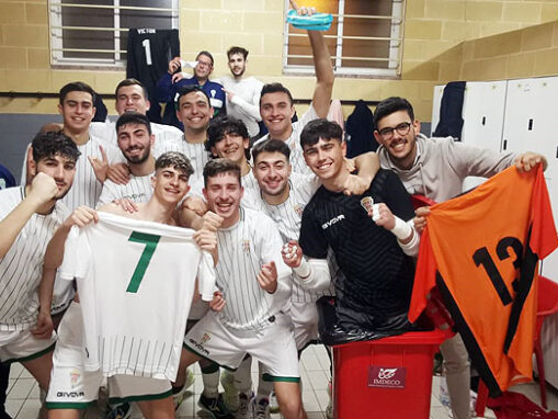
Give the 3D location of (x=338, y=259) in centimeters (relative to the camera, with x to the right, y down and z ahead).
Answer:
(28, 24, 254)

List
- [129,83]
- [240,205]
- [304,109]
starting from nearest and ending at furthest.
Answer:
[240,205]
[129,83]
[304,109]

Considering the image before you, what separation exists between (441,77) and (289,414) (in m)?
4.61

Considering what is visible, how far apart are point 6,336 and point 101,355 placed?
53 centimetres

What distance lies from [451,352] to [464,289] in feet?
1.78

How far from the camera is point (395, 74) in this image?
240 inches

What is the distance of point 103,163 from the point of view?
9.47ft

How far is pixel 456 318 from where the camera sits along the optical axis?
2440mm

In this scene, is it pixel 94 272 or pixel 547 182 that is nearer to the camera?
pixel 94 272

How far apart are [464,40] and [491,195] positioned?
413 cm

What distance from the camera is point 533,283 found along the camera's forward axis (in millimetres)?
2480

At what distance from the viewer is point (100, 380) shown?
7.80 ft

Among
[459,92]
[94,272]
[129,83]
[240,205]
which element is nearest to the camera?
[94,272]

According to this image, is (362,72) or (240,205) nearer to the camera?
(240,205)

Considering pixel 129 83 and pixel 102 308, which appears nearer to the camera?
pixel 102 308

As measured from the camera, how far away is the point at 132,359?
2296 mm

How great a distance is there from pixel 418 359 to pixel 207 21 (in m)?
4.39

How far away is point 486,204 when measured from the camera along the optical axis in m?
2.43

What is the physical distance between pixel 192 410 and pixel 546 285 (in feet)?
8.04

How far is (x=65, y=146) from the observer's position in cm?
230

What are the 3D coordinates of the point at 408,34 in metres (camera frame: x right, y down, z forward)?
(1.42, -1.92, 5.95)

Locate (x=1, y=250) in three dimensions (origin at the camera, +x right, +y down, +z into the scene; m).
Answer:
(-1.12, 0.17, 2.10)

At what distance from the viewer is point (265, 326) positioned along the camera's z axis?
2.60 m
